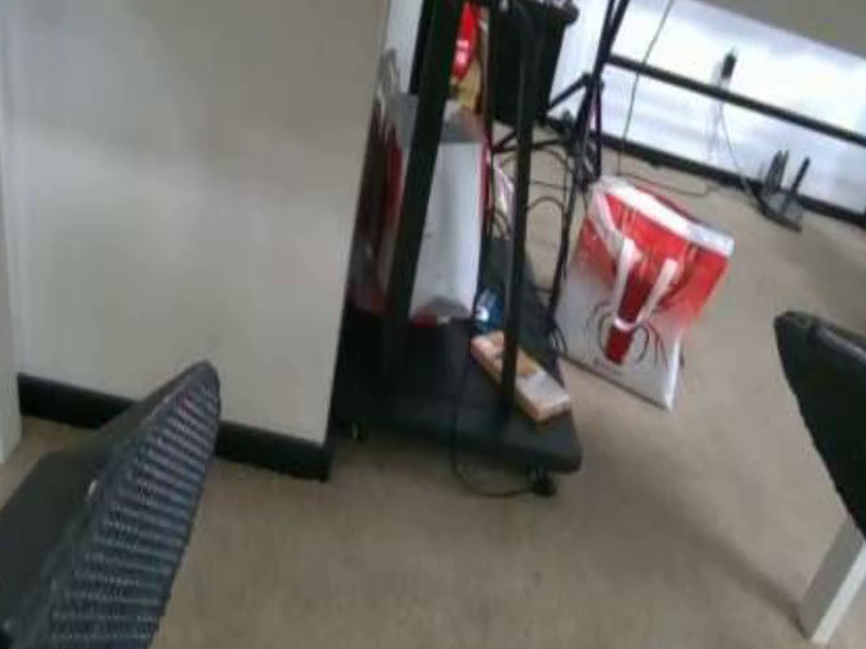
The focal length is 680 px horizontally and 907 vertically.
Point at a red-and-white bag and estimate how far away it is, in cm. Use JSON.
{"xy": [646, 269], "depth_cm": 132.4}
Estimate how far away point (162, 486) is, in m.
0.10
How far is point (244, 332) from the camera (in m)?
0.91
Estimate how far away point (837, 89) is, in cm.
284.6
